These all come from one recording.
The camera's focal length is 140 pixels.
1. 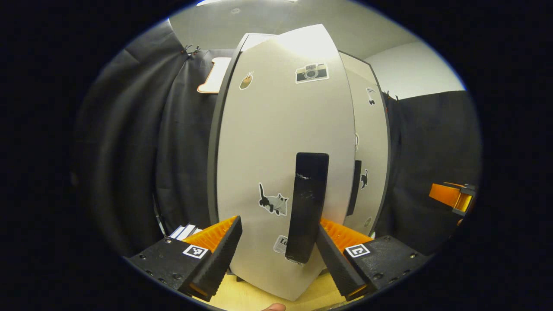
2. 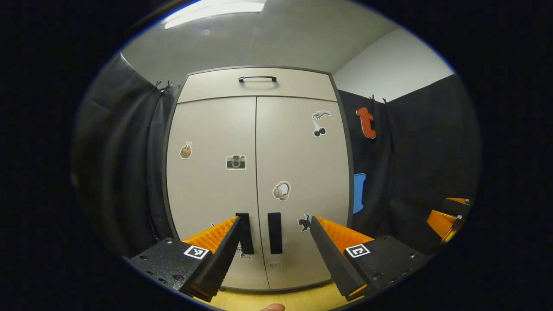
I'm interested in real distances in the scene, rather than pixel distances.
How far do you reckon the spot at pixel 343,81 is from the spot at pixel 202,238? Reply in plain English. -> It's about 228.3 centimeters.
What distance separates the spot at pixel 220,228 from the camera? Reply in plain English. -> Roughly 10.8 centimeters from the viewpoint.
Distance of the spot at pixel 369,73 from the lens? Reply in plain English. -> 115.2 centimeters.
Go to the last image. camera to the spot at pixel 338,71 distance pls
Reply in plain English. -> It's roughly 153.0 centimeters from the lens.
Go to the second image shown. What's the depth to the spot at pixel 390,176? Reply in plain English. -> 55.8 centimeters from the camera.
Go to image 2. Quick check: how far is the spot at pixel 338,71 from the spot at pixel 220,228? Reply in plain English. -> That's roughly 234.5 centimeters.
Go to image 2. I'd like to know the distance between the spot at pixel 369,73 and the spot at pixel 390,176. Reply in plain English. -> Around 160.0 centimeters, point to point.
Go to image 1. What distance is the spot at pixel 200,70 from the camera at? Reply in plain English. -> Approximately 46.9 centimeters.
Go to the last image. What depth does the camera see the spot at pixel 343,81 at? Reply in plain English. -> I'd say 157.0 centimeters.
